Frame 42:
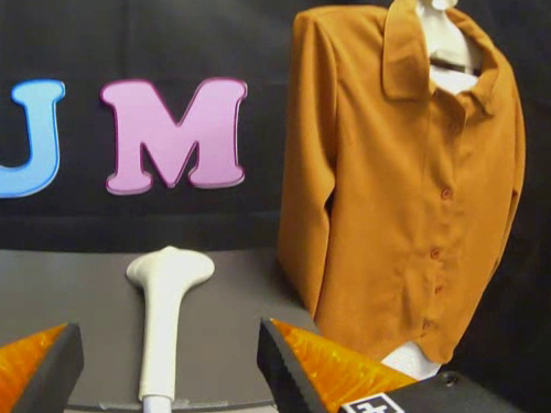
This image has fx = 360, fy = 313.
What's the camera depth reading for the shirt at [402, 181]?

about 441 millimeters

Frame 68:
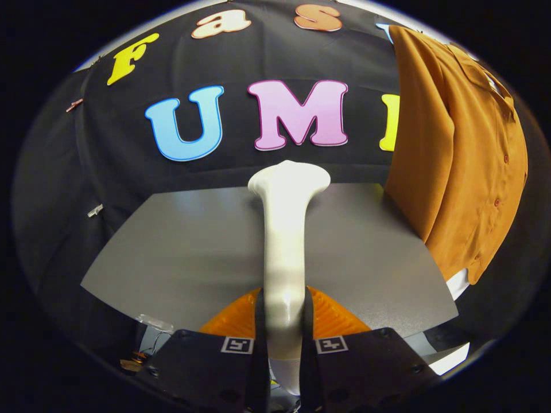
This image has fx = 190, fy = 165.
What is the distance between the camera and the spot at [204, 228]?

about 267 millimeters

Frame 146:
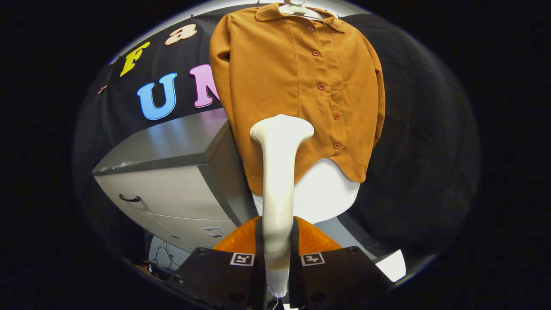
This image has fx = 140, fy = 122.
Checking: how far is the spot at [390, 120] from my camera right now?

about 540 millimeters

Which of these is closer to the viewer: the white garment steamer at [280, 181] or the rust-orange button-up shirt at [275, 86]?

the white garment steamer

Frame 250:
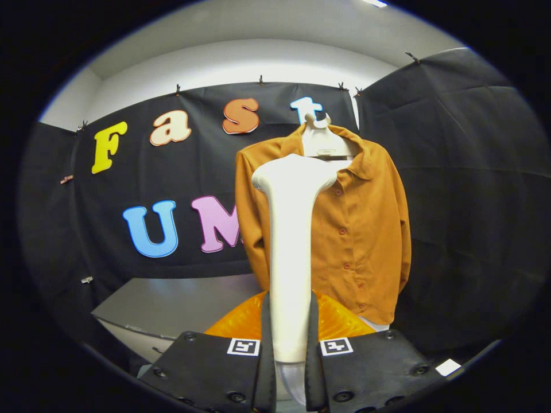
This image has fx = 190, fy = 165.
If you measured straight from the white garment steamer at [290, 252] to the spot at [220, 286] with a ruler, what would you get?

about 457 millimeters

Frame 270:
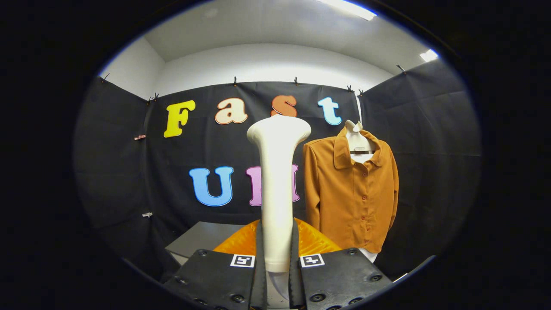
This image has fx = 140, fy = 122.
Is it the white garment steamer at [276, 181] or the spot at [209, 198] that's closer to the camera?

the white garment steamer at [276, 181]

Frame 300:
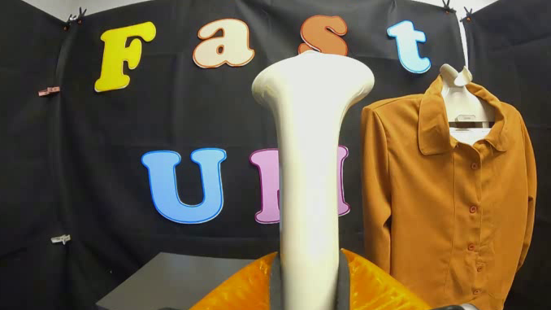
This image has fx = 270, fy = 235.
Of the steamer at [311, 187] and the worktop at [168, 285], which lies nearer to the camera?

the steamer

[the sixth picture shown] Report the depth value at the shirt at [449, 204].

about 411 millimeters

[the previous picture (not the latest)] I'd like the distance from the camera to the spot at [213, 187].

about 879 millimeters

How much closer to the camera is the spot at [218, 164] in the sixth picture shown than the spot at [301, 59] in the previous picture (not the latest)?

163 millimeters

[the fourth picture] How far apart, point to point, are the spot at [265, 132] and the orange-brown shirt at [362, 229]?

about 800 millimeters

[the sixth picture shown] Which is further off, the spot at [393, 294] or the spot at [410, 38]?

the spot at [410, 38]

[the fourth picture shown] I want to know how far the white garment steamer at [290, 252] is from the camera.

about 124 millimeters

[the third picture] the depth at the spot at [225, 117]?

about 291 millimeters

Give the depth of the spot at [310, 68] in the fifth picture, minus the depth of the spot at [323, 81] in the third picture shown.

862 millimeters

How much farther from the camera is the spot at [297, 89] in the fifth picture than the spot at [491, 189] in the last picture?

649 millimeters

